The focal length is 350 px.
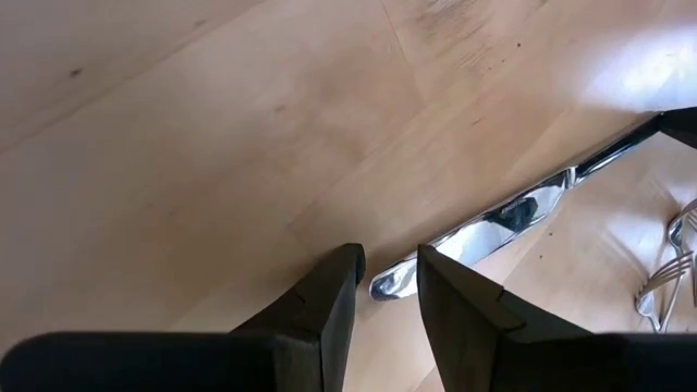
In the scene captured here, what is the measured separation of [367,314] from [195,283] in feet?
0.186

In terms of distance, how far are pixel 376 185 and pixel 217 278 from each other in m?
0.049

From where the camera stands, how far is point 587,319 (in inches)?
8.22

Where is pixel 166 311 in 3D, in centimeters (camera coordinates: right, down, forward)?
(-4.3, 2.6, 8.1)

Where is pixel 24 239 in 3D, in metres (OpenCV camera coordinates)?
(-0.060, 0.007, 0.064)

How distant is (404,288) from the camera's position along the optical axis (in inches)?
4.69

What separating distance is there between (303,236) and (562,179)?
127 mm

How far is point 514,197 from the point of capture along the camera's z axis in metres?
0.143

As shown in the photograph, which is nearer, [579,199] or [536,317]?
[536,317]

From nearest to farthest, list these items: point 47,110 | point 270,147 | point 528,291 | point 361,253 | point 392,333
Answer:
point 47,110, point 270,147, point 361,253, point 392,333, point 528,291

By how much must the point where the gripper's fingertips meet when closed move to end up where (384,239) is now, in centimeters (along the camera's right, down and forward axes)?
(0.0, -0.7, 0.2)

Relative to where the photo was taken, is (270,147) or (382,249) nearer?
(270,147)

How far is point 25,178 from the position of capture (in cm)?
6.1

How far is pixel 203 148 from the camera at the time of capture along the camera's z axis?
0.075m

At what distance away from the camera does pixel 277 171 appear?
0.085 m

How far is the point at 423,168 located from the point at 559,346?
0.235ft

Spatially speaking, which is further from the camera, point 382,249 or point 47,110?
point 382,249

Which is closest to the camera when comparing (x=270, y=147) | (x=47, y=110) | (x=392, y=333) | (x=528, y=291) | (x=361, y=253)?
(x=47, y=110)

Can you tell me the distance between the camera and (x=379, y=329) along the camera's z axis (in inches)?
4.77

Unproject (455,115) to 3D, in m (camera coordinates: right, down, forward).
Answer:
(0.033, -0.027, 0.112)

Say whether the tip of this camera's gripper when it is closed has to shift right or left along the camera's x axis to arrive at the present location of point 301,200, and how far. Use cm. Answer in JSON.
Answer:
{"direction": "left", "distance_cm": 2.3}

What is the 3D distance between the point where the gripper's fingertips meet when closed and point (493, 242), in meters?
0.057

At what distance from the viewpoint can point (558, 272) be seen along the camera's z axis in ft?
0.591

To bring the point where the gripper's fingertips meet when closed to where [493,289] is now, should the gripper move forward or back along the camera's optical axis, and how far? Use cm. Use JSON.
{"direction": "back", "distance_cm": 3.5}

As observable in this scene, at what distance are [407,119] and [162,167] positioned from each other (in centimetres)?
6.5

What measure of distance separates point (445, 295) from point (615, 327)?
0.227m

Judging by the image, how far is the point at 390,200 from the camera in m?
0.108
